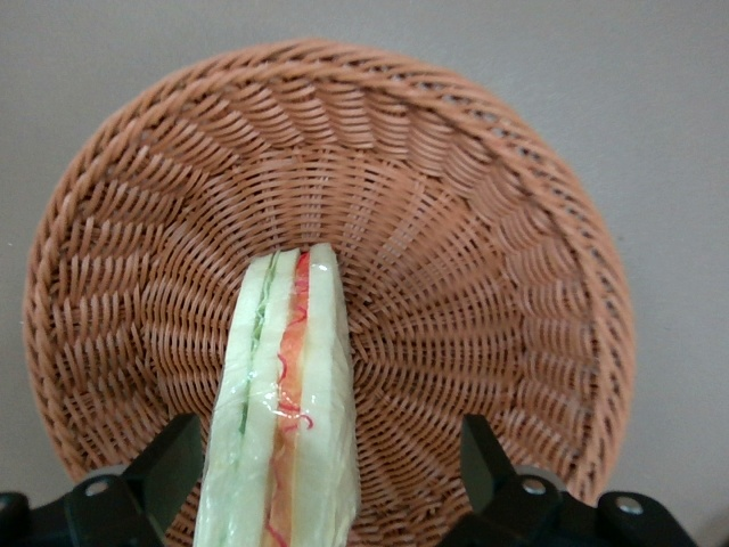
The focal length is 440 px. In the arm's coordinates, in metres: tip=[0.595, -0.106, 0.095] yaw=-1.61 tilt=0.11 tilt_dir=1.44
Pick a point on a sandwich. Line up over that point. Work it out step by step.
Sandwich: pixel (283, 410)
Spot straight below the gripper: (344, 394)
Error right in the image ≈ -0.023 m
Error up in the image ≈ -0.002 m
Image right, in the arm's axes = (cos(yaw), sin(yaw)) = (cos(-1.61), sin(-1.61)) = (-0.039, -0.999)
Image up, in the arm's axes = (-sin(yaw), cos(yaw)) = (0.999, -0.039)
Move = error right × image right + error up × image up = -0.023 × (-0.039, -0.999) + (-0.002) × (0.999, -0.039) = (-0.001, 0.023) m
New position = tip + move = (0.595, -0.106) + (-0.001, 0.023) = (0.594, -0.083) m
Length of the move = √((-0.001)² + 0.023²) = 0.023 m
Lined up before the move (within 0.02 m)? 0.023 ≥ 0.02, so no
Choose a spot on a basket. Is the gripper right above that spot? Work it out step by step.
Basket: pixel (478, 285)
Spot straight below the gripper: (344, 394)
Error right in the image ≈ 0.063 m
Error up in the image ≈ 0.036 m
Image right, in the arm's axes = (cos(yaw), sin(yaw)) = (cos(-1.61), sin(-1.61)) = (-0.039, -0.999)
Image up, in the arm's axes = (-sin(yaw), cos(yaw)) = (0.999, -0.039)
Move = error right × image right + error up × image up = 0.063 × (-0.039, -0.999) + 0.036 × (0.999, -0.039) = (0.034, -0.064) m
New position = tip + move = (0.595, -0.106) + (0.034, -0.064) = (0.629, -0.170) m
Length of the move = √(0.034² + (-0.064)²) = 0.072 m
Lined up (within 0.02 m)? 0.072 ≥ 0.02, so no
